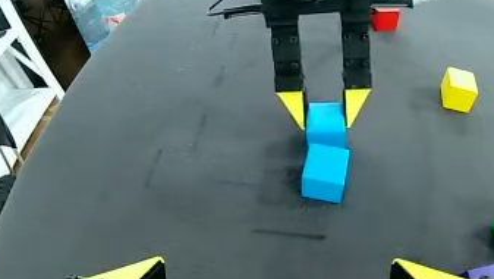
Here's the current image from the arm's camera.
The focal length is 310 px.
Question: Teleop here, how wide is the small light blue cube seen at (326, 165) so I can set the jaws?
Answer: 2.9 cm

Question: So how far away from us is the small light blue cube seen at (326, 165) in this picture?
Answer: 21.6 cm

